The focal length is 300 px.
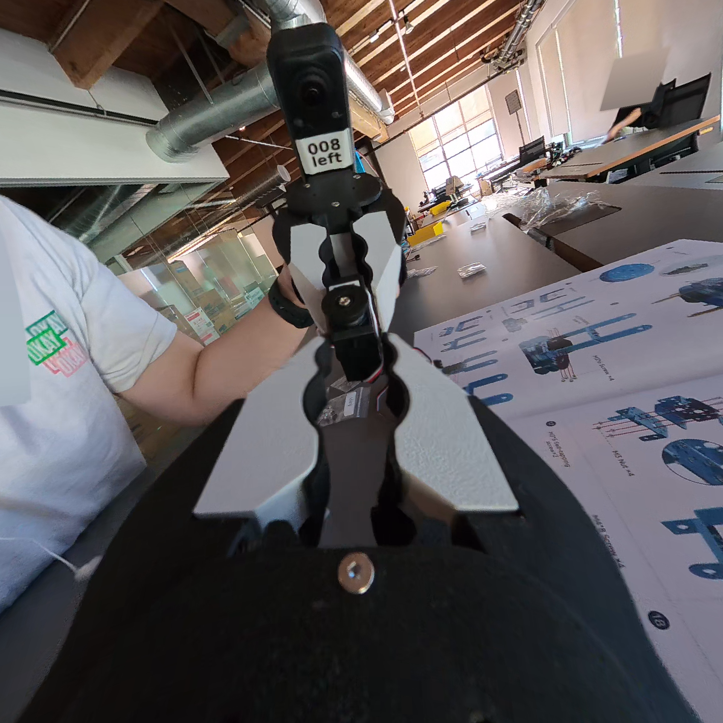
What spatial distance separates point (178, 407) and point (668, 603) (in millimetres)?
435

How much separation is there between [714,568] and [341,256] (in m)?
0.243

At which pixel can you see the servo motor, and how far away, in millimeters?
(354, 340), 131 millimeters

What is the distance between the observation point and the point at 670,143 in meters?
2.147

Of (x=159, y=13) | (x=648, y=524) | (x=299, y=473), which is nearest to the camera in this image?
(x=299, y=473)

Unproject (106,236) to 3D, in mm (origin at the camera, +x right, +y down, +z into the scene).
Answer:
(-3433, -1682, 4088)

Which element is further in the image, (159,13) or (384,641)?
(159,13)

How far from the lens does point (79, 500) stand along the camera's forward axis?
12.46 inches

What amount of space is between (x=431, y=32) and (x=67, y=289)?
6924mm

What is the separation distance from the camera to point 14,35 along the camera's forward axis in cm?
226.1

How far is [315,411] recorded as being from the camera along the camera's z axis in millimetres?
102

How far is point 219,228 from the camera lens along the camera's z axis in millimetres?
4956

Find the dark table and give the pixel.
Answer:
(489, 254)

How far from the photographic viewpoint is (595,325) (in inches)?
9.17

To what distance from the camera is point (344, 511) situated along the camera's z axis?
7.94 inches

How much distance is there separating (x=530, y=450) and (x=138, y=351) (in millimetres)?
406

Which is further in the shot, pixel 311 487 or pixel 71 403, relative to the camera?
pixel 71 403

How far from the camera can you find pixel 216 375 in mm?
372

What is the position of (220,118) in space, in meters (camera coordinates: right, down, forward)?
(-1.350, -2.324, 2.896)
